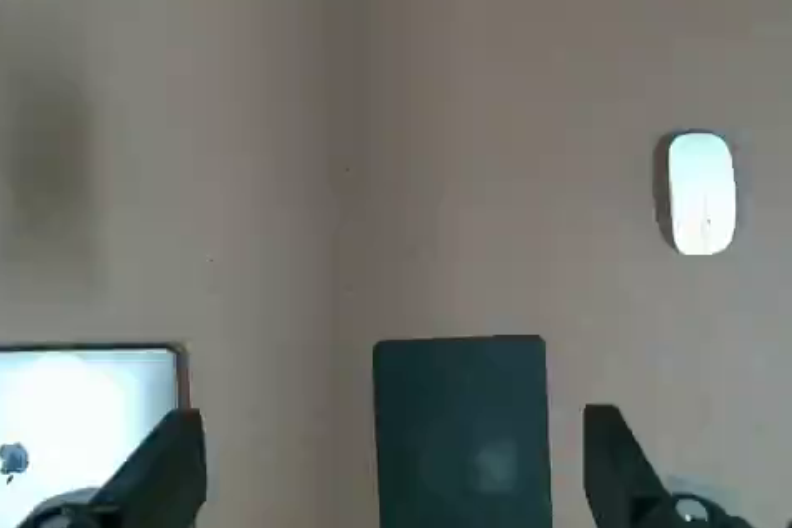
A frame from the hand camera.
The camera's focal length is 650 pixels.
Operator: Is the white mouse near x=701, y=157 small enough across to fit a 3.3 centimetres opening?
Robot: no
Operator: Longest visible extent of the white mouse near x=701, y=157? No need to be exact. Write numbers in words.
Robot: eleven centimetres
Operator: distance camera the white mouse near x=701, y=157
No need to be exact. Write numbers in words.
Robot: fifty-nine centimetres
